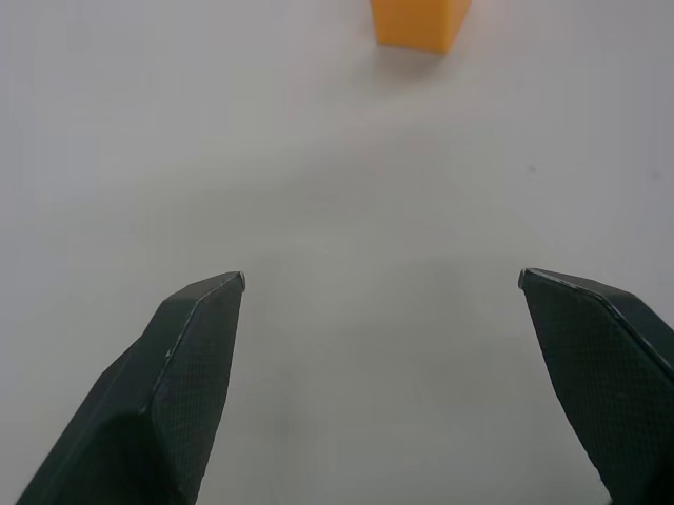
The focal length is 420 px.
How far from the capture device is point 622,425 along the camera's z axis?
6.5cm

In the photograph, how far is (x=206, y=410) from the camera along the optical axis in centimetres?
7.3

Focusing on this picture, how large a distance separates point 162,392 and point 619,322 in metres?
0.072

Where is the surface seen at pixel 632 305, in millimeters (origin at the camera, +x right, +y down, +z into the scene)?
(50, 9, 70)

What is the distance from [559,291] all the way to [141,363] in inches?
2.98

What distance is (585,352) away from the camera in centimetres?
7.5

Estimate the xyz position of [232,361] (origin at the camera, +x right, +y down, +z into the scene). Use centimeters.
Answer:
(-2.3, 2.4, 9.2)

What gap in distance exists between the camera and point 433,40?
0.153m

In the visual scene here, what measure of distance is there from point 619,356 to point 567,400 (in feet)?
0.058

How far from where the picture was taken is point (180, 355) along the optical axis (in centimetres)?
6.4

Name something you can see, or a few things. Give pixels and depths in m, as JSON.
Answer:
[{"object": "orange cube", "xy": [420, 21], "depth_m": 0.150}]

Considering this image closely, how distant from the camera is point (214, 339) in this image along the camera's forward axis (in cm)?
7.8

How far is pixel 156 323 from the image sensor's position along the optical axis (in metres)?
0.068

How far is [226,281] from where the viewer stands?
0.088 meters

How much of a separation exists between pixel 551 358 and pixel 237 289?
2.76 inches
